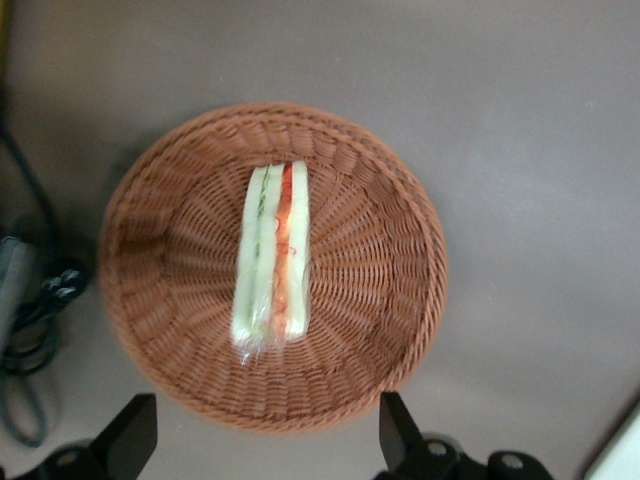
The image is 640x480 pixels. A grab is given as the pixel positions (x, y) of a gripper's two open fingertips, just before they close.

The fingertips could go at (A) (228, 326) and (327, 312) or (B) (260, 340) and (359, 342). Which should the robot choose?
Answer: A

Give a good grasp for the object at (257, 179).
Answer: [[223, 290], [324, 285]]

